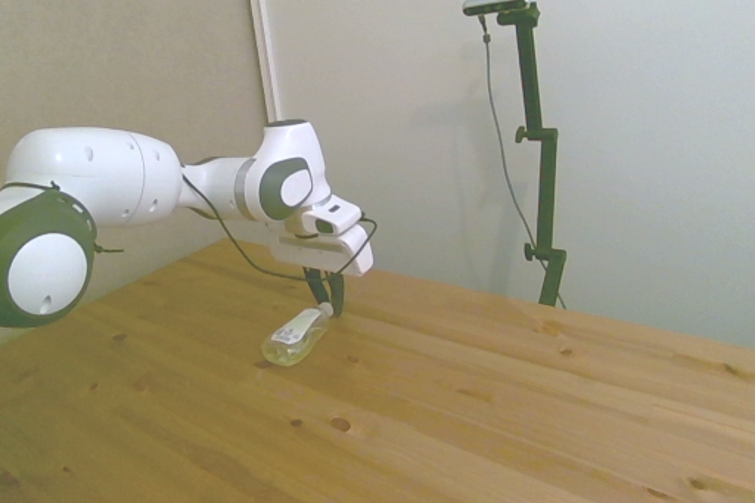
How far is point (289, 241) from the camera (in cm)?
98.2
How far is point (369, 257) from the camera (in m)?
0.904
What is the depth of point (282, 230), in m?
0.979
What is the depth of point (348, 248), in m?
0.883
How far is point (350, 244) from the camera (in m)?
0.879
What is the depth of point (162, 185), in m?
0.634
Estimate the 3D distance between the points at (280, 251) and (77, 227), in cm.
52.4
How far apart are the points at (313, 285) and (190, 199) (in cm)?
28.3
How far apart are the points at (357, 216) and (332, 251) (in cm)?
7.2
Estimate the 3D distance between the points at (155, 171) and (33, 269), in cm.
18.7
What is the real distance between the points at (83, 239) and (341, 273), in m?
0.519
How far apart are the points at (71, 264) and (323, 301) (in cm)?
57.6
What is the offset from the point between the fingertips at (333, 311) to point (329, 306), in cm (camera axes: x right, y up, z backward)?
-0.7, 0.8, -1.1
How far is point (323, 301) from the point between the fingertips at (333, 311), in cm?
2.6
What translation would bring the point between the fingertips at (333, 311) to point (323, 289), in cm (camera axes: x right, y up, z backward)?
-1.8, 3.9, 0.3
